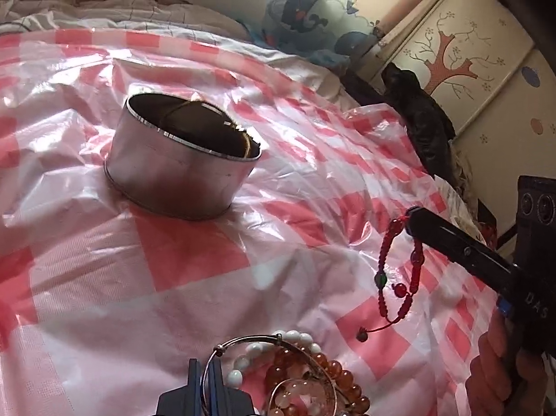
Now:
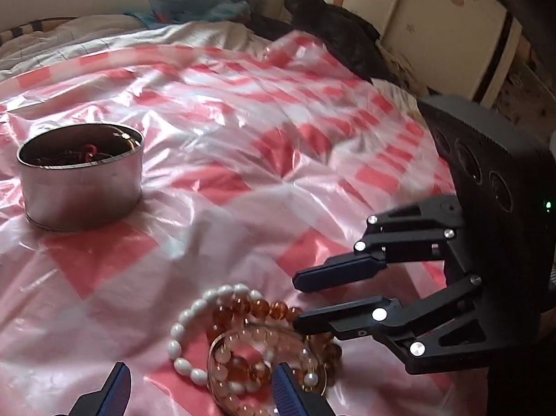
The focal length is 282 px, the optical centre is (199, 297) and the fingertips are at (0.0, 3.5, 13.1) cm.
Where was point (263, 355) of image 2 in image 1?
[310, 409]
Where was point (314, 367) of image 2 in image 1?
out of view
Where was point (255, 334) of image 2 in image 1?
[312, 387]
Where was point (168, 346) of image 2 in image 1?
[231, 374]
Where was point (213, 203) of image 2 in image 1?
[304, 243]
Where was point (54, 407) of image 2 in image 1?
[95, 407]
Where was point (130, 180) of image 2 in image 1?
[233, 186]
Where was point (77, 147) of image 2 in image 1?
[191, 126]
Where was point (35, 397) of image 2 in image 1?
[73, 387]
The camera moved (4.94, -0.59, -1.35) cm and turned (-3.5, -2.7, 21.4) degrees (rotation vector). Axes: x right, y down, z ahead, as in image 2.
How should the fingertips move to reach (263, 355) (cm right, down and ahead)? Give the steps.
Match in image 1: (310, 409)
Lens distortion: too large to triangulate
Estimated depth ≈ 15.0 cm
Right of the camera = (x - centre x) · depth / focal length = (263 - 199) · 15.0 / 282 = 3.4 cm
Down from the camera = (y - centre y) · depth / focal length = (355 - 297) · 15.0 / 282 = 3.1 cm
Offset = (right, down, depth) - fingertips = (3.4, 3.1, 15.0) - (0.0, 3.5, 13.1) = (3.4, -0.4, 1.9) cm
If I closed now, would that point be between the fingertips? no
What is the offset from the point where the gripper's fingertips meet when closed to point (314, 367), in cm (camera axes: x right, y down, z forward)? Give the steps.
Match in image 1: out of view, so can't triangulate
Estimated depth ≈ 14.7 cm
Right of the camera ≈ 6.5 cm
Down from the camera ≈ 4.0 cm
Offset = (right, down, depth) - fingertips = (6.5, 4.0, 14.7) - (0.0, 3.5, 13.1) = (6.5, 0.5, 1.6) cm
If I closed now, would that point be between the fingertips? no
